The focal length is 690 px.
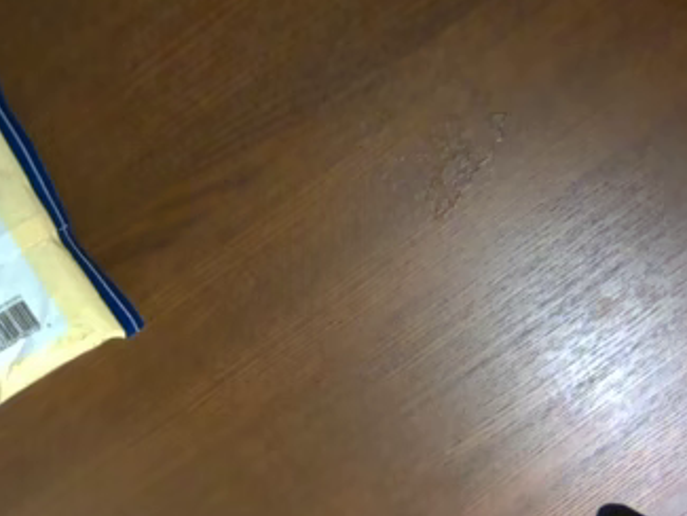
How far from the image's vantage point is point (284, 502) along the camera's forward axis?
1.195 feet

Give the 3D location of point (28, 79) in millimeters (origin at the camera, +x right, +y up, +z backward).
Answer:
(-146, 83, -304)

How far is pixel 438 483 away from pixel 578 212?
0.162 metres

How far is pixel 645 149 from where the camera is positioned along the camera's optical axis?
0.374 metres

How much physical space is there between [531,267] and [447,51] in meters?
0.118

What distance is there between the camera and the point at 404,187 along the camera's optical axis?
0.350 meters

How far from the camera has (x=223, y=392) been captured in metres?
0.347

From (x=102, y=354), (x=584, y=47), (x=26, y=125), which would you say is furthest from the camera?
(x=584, y=47)

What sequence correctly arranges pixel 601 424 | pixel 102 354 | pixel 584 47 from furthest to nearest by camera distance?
pixel 601 424
pixel 584 47
pixel 102 354

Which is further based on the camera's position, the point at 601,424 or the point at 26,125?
the point at 601,424

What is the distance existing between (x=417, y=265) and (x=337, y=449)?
0.349ft

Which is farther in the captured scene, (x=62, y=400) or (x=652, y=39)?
(x=652, y=39)

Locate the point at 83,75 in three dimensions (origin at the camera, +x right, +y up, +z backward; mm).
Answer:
(-121, 85, -309)

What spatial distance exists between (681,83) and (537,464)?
212mm

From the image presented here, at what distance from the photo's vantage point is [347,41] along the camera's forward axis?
0.333 m

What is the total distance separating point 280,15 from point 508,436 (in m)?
0.250

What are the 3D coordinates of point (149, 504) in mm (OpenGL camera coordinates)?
(-103, -131, -348)

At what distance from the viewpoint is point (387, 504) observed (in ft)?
1.237

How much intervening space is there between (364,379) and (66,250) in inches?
6.48

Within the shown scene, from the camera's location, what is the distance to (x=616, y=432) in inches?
15.69

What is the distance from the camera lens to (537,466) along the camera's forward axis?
1.287ft

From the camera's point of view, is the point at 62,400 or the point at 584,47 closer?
the point at 62,400

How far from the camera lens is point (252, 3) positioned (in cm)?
32.1
